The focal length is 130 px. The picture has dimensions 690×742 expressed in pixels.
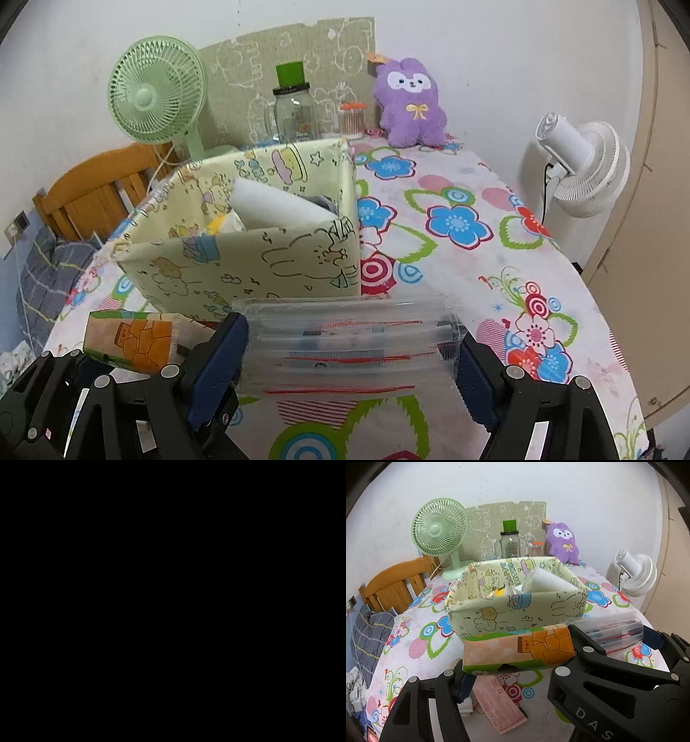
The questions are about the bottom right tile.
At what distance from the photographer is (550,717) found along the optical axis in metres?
0.122

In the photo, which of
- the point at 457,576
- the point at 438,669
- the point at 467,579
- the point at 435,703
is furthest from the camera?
the point at 457,576

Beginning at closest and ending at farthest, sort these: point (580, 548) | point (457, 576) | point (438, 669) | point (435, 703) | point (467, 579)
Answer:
point (435, 703) → point (438, 669) → point (467, 579) → point (457, 576) → point (580, 548)

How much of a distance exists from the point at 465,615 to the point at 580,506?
2.330 ft

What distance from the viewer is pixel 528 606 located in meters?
0.159

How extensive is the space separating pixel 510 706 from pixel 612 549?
0.902m

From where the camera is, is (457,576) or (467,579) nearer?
(467,579)

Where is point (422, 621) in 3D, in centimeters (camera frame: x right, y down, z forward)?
(-25.2, 2.3, 27.4)

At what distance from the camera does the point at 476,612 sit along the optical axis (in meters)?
0.157

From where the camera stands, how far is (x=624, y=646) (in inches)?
4.03

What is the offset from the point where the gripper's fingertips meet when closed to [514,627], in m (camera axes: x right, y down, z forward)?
(-0.006, -0.015, 0.050)

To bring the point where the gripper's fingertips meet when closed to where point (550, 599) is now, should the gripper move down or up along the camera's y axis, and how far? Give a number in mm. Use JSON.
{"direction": "up", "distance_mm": 50}

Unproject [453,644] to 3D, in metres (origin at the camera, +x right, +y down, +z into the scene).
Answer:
(-0.123, 0.059, 0.221)

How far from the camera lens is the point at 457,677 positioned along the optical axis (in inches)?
2.74

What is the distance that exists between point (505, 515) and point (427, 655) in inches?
23.57

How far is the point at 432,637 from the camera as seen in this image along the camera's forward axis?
0.234 metres

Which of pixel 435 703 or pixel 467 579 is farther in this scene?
pixel 467 579

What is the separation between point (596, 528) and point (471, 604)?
0.752 meters

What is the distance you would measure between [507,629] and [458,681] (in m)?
0.118

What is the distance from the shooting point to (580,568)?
0.466m

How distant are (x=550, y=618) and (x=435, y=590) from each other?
414mm

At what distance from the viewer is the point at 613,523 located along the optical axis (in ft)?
1.614

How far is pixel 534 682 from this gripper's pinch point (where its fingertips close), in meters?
0.073

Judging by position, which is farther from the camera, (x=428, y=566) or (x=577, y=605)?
(x=428, y=566)

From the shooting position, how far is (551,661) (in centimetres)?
7.3

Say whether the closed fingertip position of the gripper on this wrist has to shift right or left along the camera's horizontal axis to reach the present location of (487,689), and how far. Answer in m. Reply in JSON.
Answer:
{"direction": "left", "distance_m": 0.042}

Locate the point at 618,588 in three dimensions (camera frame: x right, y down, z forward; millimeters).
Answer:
(574, -137, 603)
